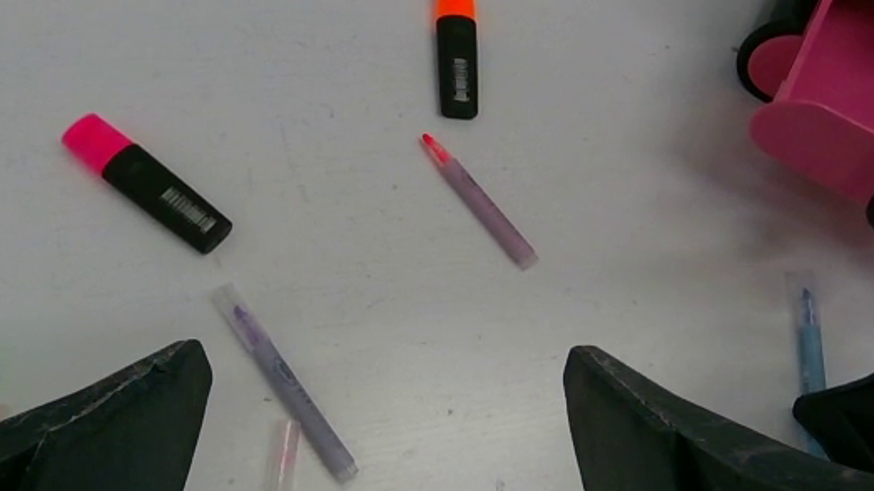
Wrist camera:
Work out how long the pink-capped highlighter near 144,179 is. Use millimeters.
107 millimeters
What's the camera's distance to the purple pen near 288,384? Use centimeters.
33.4 centimeters
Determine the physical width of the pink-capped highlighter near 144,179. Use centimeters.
2.6 centimeters
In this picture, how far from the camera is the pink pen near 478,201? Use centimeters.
39.2 centimeters
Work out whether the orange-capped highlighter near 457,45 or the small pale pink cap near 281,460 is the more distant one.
The orange-capped highlighter
